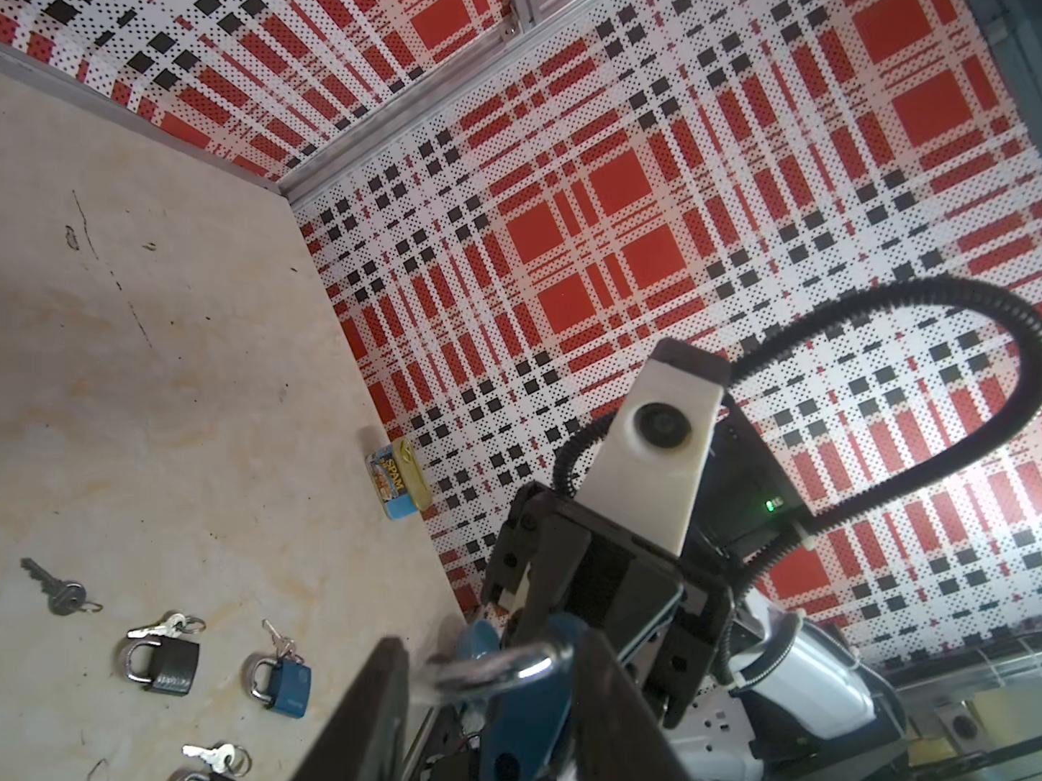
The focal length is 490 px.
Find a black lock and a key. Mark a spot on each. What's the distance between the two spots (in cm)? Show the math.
Black lock: pixel (170, 675), depth: about 33.4 cm
Key: pixel (227, 759), depth: about 35.5 cm
Gap across the image: about 7.5 cm
Depth gap = 35.5 - 33.4 = 2.1 cm
Straight-line distance = sqrt(gap across the image^2 + depth gap^2) = sqrt(7.5^2 + 2.1^2) = 7.8 cm
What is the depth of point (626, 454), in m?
0.196
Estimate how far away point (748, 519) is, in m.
0.257
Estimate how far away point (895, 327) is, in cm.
65.4
